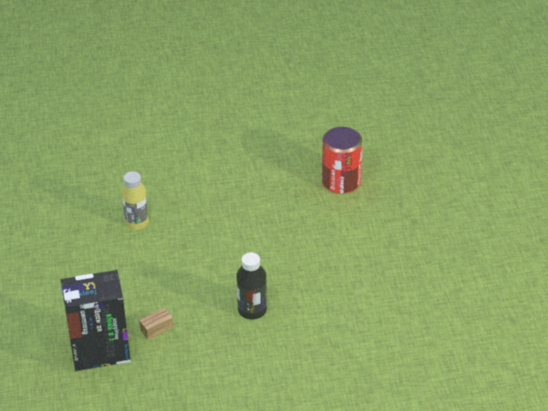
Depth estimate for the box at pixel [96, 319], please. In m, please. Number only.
2.35
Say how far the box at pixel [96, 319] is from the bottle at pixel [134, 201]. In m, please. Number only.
0.33
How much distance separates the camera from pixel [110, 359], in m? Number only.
2.43
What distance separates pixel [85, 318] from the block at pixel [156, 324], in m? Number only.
0.16
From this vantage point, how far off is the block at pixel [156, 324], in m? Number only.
2.47
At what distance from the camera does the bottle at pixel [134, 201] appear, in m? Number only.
2.63
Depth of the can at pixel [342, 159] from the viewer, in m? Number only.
2.68
